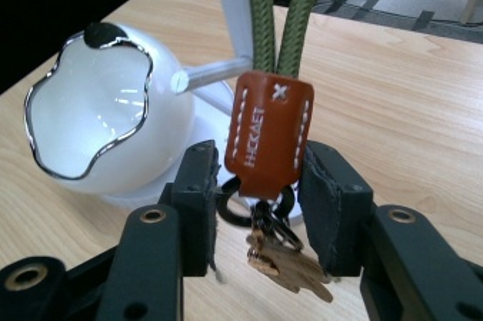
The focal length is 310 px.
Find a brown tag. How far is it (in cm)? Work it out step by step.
Pixel: (273, 97)
Edge pixels: (257, 197), (278, 76)
Size in pixels = sqrt((278 - 257)**2 + (197 - 76)**2) = 123 px
Real size ~ 3.6 cm
Distance = focal length * real size / size in pixels = 310 * 3.6 / 123 = 9.1 cm
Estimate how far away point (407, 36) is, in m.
0.32
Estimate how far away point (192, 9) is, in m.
0.45
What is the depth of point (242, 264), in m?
0.22
